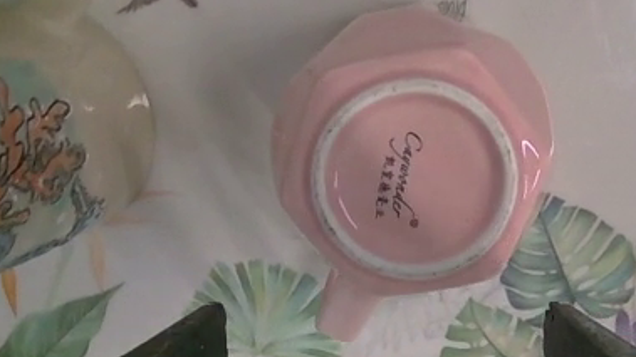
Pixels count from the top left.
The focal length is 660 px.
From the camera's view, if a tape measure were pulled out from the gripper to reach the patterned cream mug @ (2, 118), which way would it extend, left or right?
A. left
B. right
A
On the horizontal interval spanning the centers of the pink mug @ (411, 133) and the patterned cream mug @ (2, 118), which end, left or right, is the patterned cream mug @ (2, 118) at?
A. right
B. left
B
